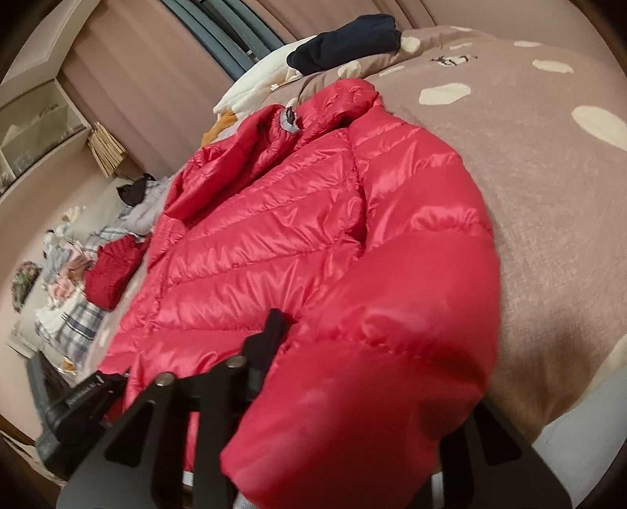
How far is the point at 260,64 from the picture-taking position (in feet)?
2.194

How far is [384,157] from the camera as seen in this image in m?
0.132

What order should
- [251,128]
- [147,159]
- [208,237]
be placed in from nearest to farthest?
[208,237] < [251,128] < [147,159]

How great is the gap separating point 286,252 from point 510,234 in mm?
123

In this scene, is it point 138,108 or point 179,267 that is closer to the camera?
point 179,267

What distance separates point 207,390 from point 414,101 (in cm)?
32.1

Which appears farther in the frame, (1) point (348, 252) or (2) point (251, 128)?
(2) point (251, 128)

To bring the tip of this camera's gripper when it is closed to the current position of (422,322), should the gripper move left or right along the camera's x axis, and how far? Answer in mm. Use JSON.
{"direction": "right", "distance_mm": 25}

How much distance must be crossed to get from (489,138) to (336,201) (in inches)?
4.84

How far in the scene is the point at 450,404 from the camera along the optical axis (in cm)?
4.5

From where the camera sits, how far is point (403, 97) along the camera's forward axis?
0.829 feet

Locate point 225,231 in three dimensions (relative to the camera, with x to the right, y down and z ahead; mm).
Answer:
(-76, -20, 194)

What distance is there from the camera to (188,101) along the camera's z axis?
3.882 ft

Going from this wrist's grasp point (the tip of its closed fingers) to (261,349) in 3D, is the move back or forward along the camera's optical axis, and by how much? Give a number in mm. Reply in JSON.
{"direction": "back", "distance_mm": 45}

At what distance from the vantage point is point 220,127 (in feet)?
2.547

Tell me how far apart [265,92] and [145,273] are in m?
0.695

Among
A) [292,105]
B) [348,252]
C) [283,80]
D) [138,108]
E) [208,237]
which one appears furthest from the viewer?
[138,108]

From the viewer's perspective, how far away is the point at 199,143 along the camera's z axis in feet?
4.635

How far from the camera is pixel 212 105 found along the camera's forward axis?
1.232 metres

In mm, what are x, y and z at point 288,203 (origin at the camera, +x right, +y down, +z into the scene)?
(-20, -39, 176)

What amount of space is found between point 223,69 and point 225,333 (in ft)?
5.208

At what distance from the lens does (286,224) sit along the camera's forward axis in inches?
6.05

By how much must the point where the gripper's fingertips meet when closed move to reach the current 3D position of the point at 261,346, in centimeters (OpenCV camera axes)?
(-2.2, -0.1, -4.3)

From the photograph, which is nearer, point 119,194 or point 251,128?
point 251,128

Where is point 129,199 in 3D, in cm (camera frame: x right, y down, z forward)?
(-119.1, -36.1, 117.0)

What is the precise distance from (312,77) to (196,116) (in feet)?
3.850

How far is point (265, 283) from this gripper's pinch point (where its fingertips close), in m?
0.036
